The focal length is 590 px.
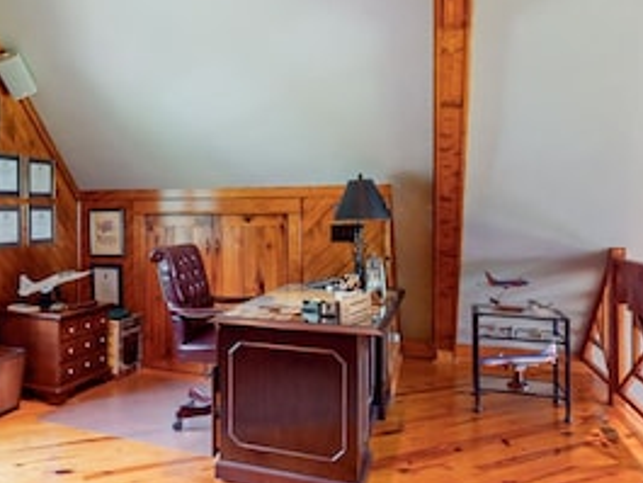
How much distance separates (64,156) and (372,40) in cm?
268

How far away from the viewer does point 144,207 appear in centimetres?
479

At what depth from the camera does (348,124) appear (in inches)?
158

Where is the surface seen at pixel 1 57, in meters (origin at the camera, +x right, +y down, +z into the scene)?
(-2.26, -1.30, 3.74)

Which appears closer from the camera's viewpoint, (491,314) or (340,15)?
(340,15)

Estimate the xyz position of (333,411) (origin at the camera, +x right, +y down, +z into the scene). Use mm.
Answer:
(17, 734, 2670)

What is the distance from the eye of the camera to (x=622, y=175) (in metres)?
4.07

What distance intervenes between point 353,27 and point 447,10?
1.65ft

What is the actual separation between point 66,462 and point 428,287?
308cm

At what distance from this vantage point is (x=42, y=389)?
365 cm

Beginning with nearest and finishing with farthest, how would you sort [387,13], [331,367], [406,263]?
[331,367] < [387,13] < [406,263]

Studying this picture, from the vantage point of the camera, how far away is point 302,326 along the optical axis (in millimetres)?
2641

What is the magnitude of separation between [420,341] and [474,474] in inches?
82.1

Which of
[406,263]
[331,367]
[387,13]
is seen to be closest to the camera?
[331,367]

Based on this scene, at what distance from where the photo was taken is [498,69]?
3.46m

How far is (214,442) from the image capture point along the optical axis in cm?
288

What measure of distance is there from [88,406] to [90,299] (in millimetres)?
1458

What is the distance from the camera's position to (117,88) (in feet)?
12.7

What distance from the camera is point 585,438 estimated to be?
372 cm

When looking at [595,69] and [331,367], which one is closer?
[331,367]

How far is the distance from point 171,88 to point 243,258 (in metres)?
1.53

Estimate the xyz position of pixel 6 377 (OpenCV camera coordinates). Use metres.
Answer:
(-1.95, 0.85, 3.35)

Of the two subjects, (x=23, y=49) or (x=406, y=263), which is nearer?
(x=23, y=49)
